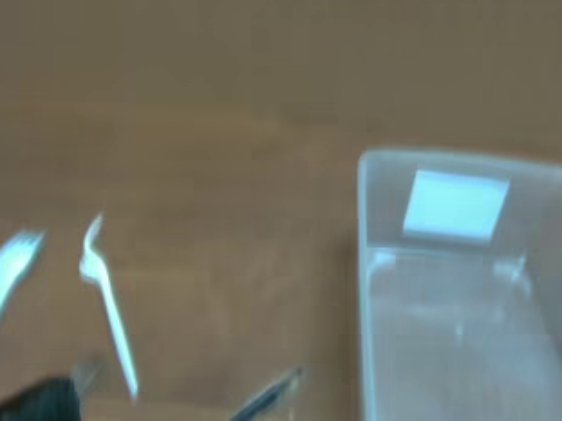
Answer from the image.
Range to the point at [80, 290]? Tell me briefly. -> That's 477 millimeters.
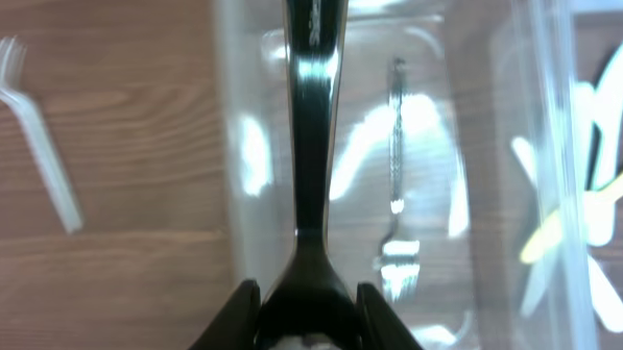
Range to the point at [67, 273]? Tell me briefly. -> That's 285 millimeters.
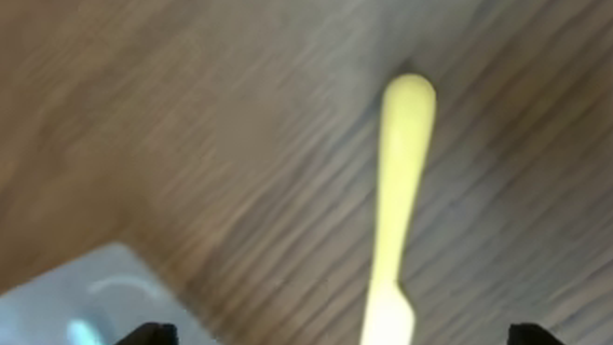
Range to the point at [112, 32]? Tell me briefly. -> That's 290 millimeters.
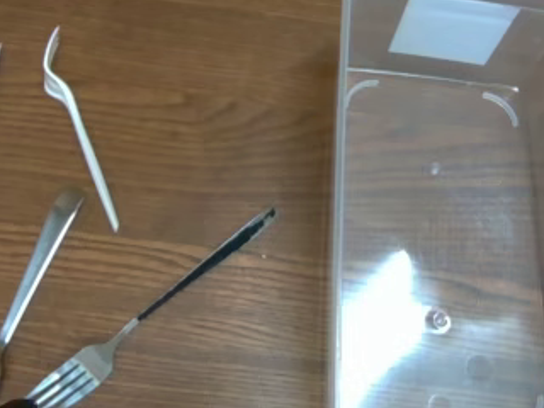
Range to the point at [373, 43]? Tell me briefly. -> That's 429 millimeters.
